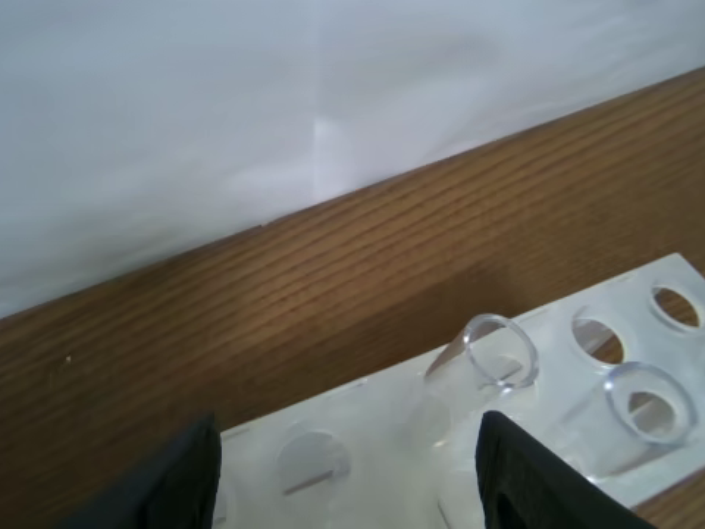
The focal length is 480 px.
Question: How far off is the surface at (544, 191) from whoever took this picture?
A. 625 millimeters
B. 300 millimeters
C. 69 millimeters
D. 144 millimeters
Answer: B

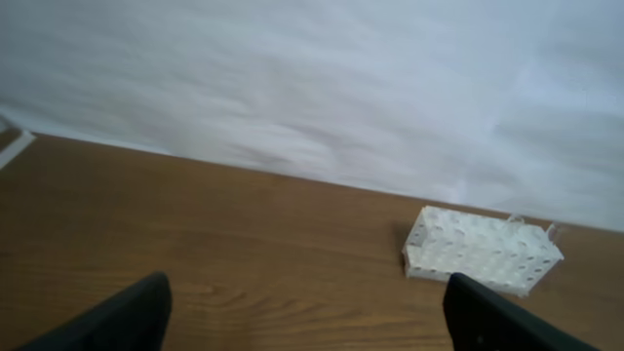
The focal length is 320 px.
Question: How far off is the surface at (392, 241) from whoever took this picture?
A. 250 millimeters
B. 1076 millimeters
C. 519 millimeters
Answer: C

